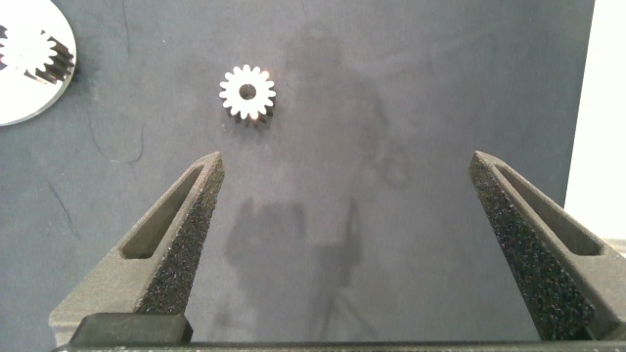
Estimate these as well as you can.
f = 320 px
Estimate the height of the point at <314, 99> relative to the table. 0.0 centimetres.
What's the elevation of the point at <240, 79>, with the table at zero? 3.1 centimetres.
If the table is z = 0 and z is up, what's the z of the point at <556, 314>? 24.9 centimetres.
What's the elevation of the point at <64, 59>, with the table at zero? 2.1 centimetres.
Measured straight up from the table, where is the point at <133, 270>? 24.0 centimetres.
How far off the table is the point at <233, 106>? 2.9 centimetres.
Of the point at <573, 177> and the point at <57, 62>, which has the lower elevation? The point at <573, 177>.
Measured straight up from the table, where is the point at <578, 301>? 25.7 centimetres.
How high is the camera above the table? 32.0 centimetres.
